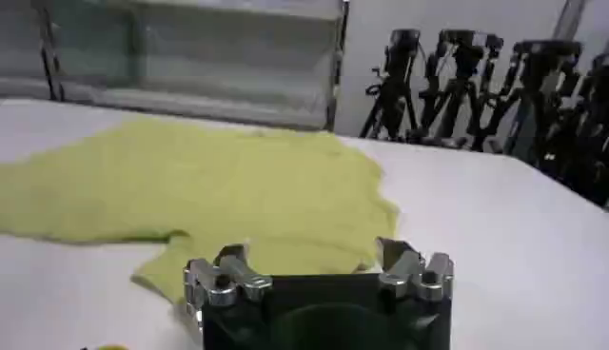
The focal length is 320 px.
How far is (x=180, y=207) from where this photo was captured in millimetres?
357

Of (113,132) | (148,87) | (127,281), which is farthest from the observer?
(148,87)

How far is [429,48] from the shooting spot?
153.3cm

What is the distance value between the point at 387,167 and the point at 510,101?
41.73 inches

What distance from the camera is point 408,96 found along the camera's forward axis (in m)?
1.26

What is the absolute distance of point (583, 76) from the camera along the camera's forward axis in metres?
1.56

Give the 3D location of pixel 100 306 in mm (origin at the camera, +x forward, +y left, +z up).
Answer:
(227, 152, -91)

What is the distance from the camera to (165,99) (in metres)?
1.19

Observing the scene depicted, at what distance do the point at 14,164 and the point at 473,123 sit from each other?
143.9 cm

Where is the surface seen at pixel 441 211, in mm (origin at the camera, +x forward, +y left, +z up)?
(424, -179, -41)

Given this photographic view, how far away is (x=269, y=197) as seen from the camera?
408 mm

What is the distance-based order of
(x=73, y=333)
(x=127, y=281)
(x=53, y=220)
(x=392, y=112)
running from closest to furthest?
(x=73, y=333), (x=127, y=281), (x=53, y=220), (x=392, y=112)

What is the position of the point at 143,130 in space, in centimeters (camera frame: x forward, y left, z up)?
(60.6, 31.9, 9.7)

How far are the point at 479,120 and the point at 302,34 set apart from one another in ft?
2.77

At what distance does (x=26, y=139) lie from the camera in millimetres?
505

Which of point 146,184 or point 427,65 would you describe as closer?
point 146,184

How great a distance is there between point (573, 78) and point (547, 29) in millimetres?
647

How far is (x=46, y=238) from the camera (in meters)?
0.29

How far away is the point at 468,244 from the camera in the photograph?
355mm

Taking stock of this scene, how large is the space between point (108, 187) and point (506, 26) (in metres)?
1.81

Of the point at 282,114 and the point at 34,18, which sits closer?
the point at 282,114

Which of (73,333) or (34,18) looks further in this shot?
(34,18)

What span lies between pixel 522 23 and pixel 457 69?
60.9 cm
